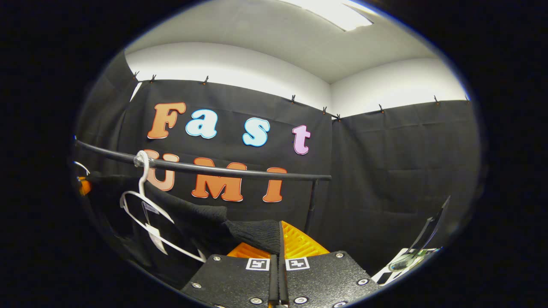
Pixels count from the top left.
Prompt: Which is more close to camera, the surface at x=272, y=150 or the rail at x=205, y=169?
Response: The rail at x=205, y=169.

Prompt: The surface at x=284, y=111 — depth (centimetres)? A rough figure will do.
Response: 123 centimetres.

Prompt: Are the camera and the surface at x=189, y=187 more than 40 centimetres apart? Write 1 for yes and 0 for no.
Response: 1

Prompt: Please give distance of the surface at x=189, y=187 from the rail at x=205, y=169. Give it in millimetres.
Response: 761 millimetres.

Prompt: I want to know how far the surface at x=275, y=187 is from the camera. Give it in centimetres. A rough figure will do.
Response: 107 centimetres.

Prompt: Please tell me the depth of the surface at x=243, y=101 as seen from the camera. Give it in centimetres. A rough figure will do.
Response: 106 centimetres.

